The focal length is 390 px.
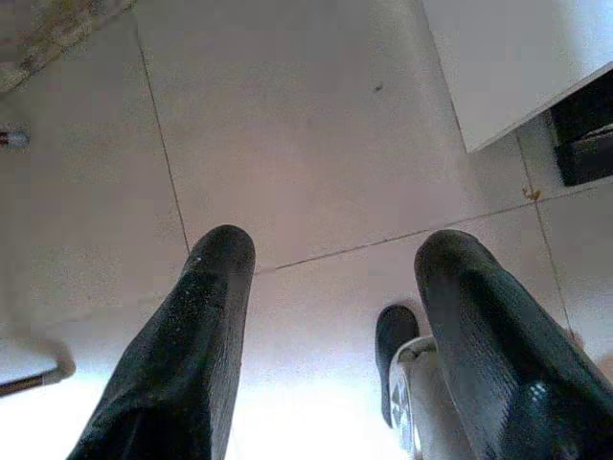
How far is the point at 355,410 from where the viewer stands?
25.00 inches

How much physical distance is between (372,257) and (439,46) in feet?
1.176

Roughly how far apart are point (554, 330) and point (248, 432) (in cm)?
68.3

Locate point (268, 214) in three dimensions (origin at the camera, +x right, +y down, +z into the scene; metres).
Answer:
(-0.065, -0.026, 0.641)

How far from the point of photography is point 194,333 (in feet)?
0.200

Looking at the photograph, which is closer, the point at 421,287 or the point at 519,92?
the point at 421,287

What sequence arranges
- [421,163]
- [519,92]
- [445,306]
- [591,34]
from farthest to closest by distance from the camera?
[421,163]
[519,92]
[591,34]
[445,306]

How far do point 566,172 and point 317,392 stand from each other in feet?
1.739

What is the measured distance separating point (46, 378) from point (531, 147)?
96.1cm

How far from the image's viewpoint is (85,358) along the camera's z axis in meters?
0.734

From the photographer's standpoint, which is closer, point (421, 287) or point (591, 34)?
point (421, 287)

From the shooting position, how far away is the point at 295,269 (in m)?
0.634

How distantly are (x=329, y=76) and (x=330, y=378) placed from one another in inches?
19.36

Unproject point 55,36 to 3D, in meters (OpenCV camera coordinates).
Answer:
(-0.442, -0.337, 0.674)

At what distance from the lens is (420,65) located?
615 millimetres

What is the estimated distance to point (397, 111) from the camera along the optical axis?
62.2 cm

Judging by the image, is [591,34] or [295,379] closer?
[591,34]

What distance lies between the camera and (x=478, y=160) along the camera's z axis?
0.610 meters

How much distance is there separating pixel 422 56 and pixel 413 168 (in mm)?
179

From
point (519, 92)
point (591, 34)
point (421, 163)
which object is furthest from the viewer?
point (421, 163)

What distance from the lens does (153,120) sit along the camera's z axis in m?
0.672

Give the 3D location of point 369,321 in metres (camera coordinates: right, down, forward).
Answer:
(0.098, 0.149, 0.630)

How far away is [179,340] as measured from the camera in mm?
60
